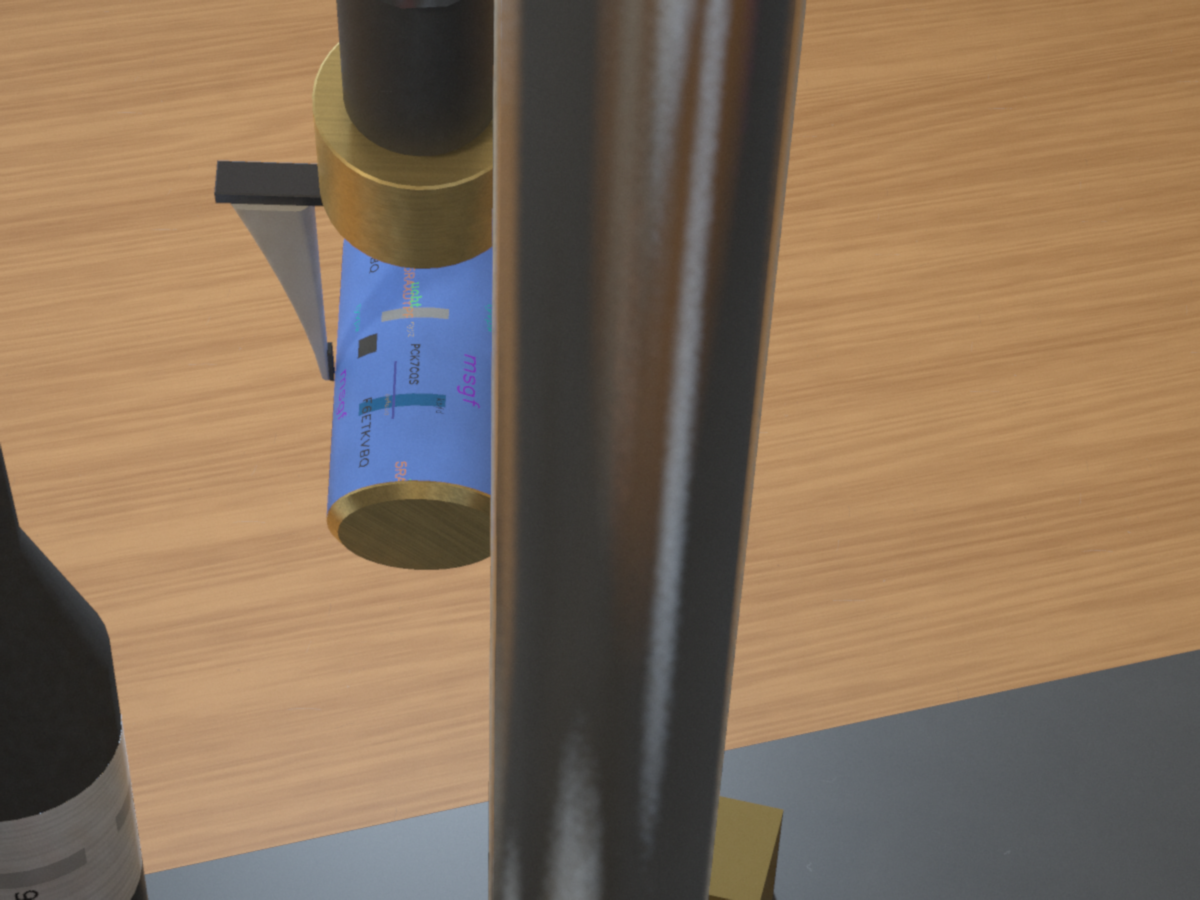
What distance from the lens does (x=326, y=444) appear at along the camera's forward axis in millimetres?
2080

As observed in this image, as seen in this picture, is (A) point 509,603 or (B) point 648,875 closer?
(A) point 509,603

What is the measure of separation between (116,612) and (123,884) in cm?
113.1

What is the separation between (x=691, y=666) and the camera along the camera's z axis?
465mm

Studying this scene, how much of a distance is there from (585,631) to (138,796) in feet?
4.471

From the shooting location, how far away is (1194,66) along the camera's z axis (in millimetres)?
2650

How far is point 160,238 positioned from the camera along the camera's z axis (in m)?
2.323

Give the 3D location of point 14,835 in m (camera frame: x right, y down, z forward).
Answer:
(-0.190, 0.125, 0.748)

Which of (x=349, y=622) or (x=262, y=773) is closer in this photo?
(x=262, y=773)

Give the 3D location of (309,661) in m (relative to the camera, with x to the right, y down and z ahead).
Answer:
(-0.235, 0.171, 1.867)

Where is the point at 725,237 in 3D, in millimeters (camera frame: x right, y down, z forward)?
(21, -36, 393)

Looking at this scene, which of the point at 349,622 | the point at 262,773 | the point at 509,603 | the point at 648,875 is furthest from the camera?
the point at 349,622

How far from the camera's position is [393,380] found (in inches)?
31.27

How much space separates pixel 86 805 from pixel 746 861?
0.831 feet

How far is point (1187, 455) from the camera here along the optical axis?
2.104 m

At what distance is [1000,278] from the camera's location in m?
2.312

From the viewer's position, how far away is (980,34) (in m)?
2.693

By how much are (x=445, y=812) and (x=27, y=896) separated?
22.2 cm

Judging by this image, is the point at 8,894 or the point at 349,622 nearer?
the point at 8,894

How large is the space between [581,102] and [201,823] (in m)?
1.430

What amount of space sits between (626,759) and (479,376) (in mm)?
340

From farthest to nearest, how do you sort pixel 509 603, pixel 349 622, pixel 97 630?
1. pixel 349 622
2. pixel 97 630
3. pixel 509 603

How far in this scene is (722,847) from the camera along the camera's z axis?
34.46 inches
